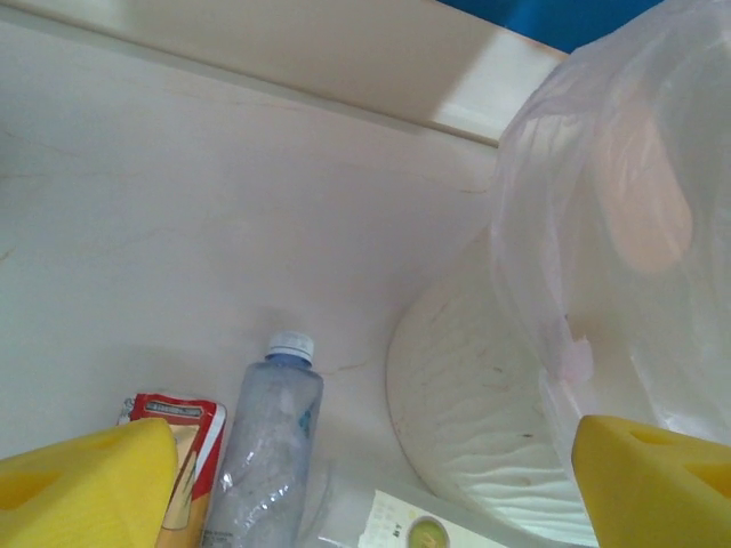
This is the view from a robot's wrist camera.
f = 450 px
1. Relative to my fingertips, how far to the side is the bin at (456, 377)? No need to be exact.
right by 5 centimeters
2. I need the approach-axis distance from the fingertips to the bin at (456, 377). No need to be exact.
15 centimeters
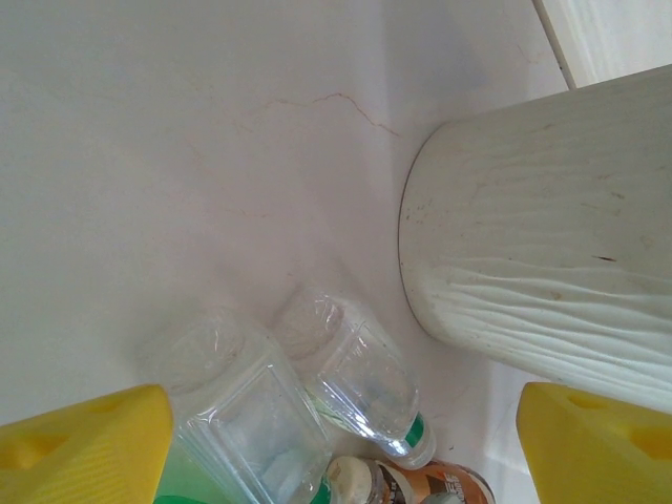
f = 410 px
3. Relative to my fingertips, how far to the side is the bin at (546, 273)? No need to be exact.
right by 12 centimeters
4. I need the approach-axis distance from the fingertips to the bin at (546, 273). No need to be exact.
15 centimeters
